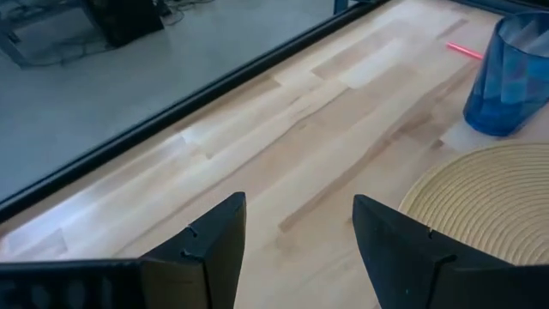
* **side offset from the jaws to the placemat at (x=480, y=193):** 207mm right.
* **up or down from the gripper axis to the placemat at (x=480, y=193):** Down.
